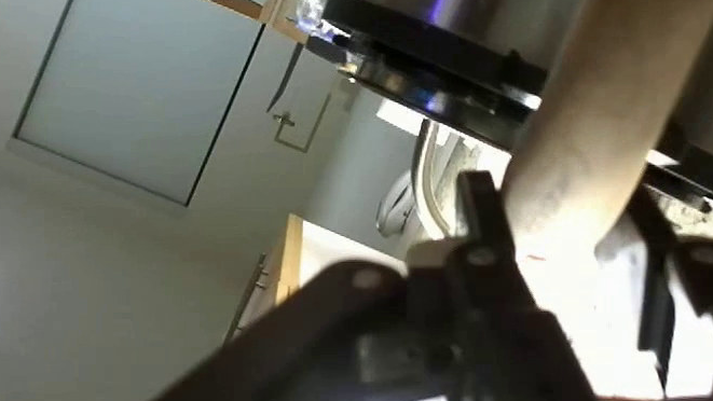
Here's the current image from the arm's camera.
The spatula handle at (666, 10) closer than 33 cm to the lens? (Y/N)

Y

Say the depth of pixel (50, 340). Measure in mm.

approximately 4994 mm

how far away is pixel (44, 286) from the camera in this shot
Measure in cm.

approximately 507.2 cm

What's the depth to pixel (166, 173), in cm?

approximately 534.6 cm

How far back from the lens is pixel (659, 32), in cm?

approximately 13.6 cm

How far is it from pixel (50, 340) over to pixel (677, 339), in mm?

approximately 5287 mm

